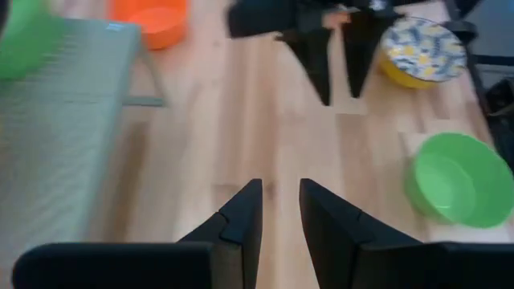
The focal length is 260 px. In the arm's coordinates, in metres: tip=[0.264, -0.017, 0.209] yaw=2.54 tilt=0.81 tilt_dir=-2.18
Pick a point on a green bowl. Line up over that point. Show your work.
Green bowl: pixel (459, 185)
Spot straight below the gripper: (267, 245)
Offset right in the image ≈ 0.258 m
Offset up in the image ≈ 0.075 m
Image right, in the arm's axes = (cos(yaw), sin(yaw)) = (cos(2.54), sin(2.54)) = (-0.824, 0.566)
Image up, in the arm's axes = (-sin(yaw), cos(yaw)) = (-0.566, -0.824)
Move = offset right × image right + offset up × image up = 0.258 × (-0.824, 0.566) + 0.075 × (-0.566, -0.824) = (-0.255, 0.084) m
New position = tip + move = (0.264, -0.017) + (-0.255, 0.084) = (0.009, 0.067) m
Length of the move = √((-0.255)² + 0.084²) = 0.268 m
Lined up to begin with (within 0.02 m)? 0.268 ≥ 0.02, so no
